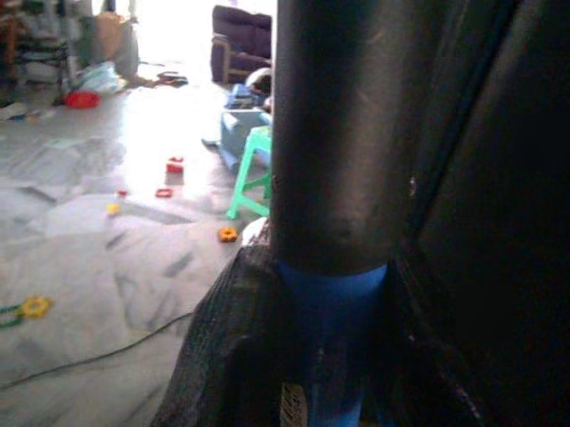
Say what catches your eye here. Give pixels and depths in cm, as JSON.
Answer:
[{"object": "blue dustpan handle", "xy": [329, 338], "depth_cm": 7.0}]

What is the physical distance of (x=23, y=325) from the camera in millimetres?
956

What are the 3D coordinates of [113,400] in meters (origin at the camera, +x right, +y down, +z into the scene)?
(-0.398, 0.442, 0.837)

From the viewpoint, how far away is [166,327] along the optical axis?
1025 mm

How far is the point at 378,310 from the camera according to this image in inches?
2.73

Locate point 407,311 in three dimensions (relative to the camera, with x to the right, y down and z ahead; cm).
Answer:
(2.1, 1.7, 6.2)

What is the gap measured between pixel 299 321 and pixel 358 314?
0.44 inches

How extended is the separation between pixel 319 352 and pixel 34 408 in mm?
1011

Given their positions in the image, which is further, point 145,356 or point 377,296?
point 145,356

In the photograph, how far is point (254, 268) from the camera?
2.64 inches

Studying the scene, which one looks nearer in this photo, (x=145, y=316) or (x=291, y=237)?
(x=291, y=237)

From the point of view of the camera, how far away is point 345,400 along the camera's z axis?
0.249 feet

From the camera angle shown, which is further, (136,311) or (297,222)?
(136,311)

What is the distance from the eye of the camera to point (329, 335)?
0.227 feet

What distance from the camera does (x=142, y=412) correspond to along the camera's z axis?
32.49 inches

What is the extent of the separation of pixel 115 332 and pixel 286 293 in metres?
1.08

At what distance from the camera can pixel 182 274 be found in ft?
4.01

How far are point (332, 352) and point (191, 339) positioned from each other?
0.03 metres
